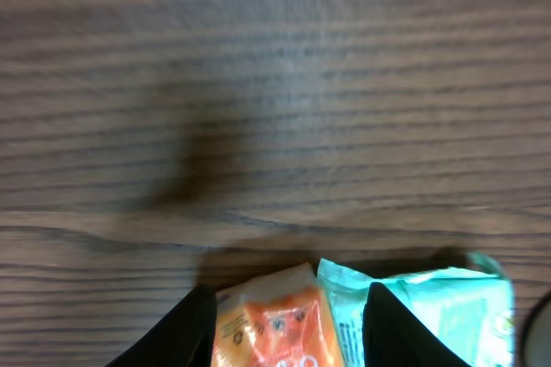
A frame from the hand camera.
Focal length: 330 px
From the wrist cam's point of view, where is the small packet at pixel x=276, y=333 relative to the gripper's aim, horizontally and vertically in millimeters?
About 2 millimetres left and 24 millimetres down.
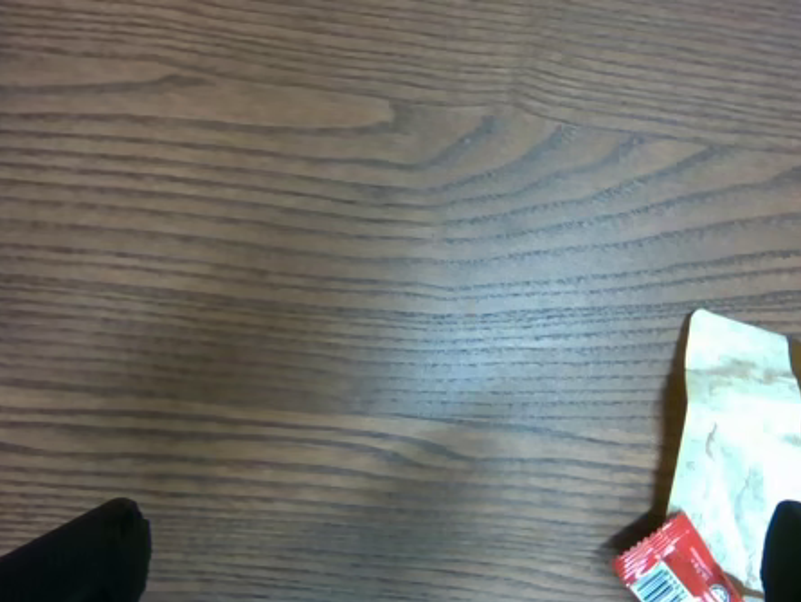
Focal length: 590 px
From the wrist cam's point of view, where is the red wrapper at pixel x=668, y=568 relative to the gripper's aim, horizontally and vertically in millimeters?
About 81 millimetres right and 100 millimetres down.
